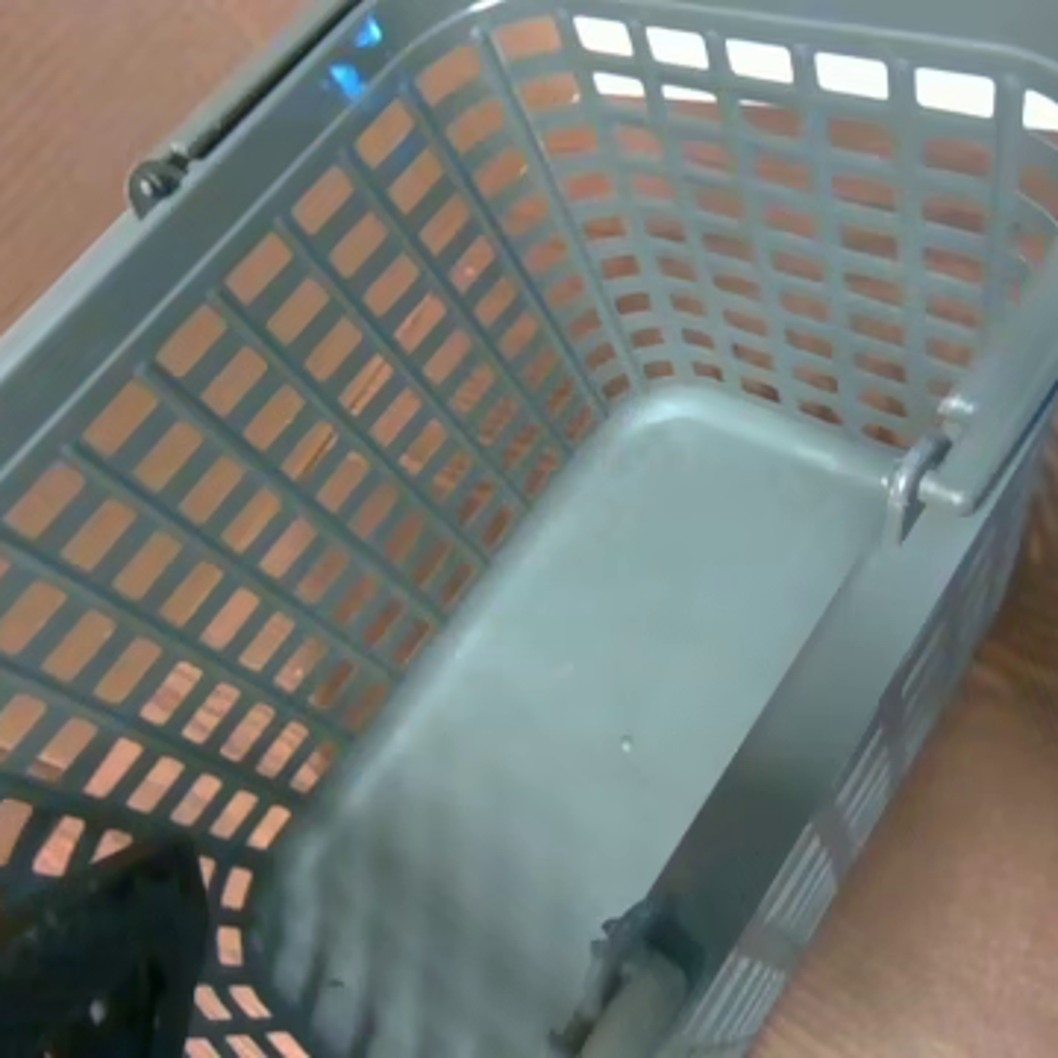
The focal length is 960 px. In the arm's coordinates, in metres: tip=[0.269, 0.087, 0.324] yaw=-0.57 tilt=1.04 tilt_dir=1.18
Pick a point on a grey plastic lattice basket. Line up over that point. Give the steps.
Grey plastic lattice basket: pixel (412, 559)
Spot straight below the gripper: (758, 957)
Gap right in the picture ≈ -0.187 m
Gap up in the picture ≈ 0.201 m
Picture right, in the arm's axes = (cos(yaw), sin(yaw)) = (cos(-0.57), sin(-0.57)) = (0.842, -0.540)
Picture up, in the arm's axes = (-sin(yaw), cos(yaw)) = (0.540, 0.842)
Move = gap right · picture right + gap up · picture up = -0.187 · (0.842, -0.540) + 0.201 · (0.540, 0.842) = (-0.049, 0.270) m
Goal = tip + move = (0.269, 0.087) + (-0.049, 0.270) = (0.220, 0.357) m
Distance to move = √((-0.049)² + 0.270²) = 0.274 m
Already lined up (within 0.02 m)? 0.274 ≥ 0.02, so no
